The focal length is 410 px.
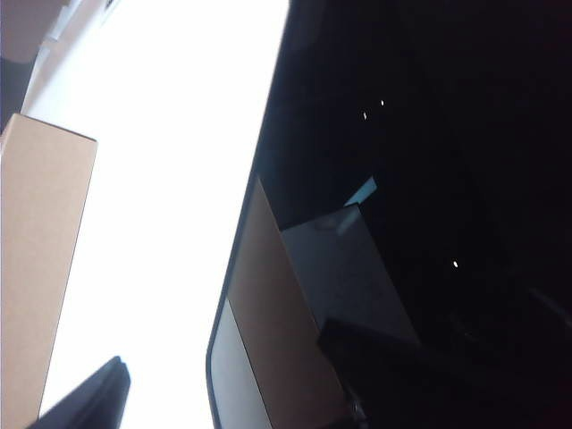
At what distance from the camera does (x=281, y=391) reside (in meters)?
0.131

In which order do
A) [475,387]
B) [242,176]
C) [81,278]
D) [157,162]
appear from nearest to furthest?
[475,387] < [242,176] < [157,162] < [81,278]

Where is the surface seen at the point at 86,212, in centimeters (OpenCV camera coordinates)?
(-17.0, -0.1, 33.9)

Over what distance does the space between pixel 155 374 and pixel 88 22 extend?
531 millimetres

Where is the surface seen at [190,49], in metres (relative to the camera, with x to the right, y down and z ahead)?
(-0.065, -0.105, 0.263)

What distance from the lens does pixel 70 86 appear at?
53.2cm

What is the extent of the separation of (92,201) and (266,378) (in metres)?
0.258

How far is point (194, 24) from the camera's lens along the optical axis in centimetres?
26.8

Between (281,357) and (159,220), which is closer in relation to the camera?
(281,357)

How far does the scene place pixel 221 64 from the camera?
0.739 feet

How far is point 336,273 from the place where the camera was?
0.418 ft

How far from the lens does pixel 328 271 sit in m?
0.130

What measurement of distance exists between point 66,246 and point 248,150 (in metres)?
0.232

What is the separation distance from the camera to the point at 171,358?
0.186m

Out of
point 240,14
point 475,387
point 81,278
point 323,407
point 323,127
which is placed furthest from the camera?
point 81,278

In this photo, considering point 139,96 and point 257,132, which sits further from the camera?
point 139,96

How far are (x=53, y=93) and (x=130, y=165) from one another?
1.408 feet

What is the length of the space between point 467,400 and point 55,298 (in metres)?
0.334

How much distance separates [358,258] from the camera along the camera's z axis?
122 millimetres

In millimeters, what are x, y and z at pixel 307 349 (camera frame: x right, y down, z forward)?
(5, 42, 127)

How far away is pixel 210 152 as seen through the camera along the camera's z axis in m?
0.209

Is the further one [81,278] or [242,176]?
[81,278]

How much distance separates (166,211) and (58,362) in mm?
161
